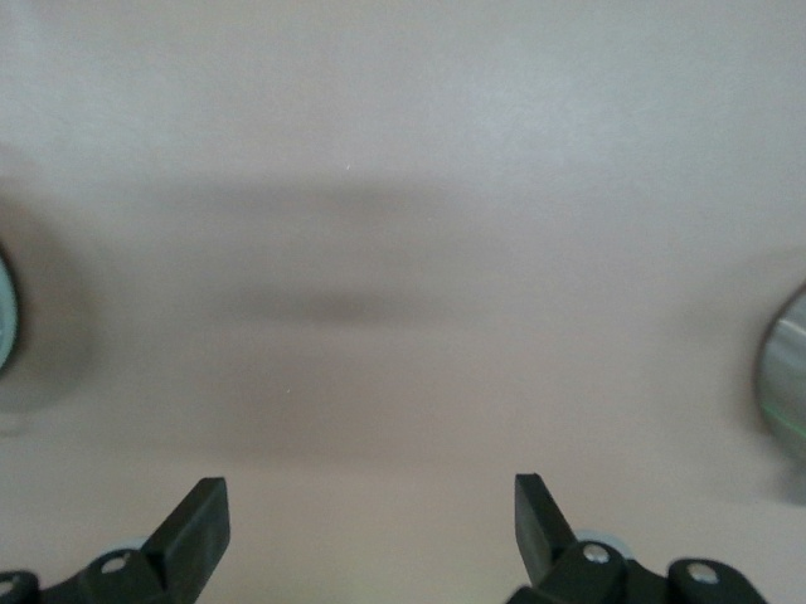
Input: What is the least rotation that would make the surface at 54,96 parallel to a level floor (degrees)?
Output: 0
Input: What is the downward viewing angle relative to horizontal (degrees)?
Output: 72
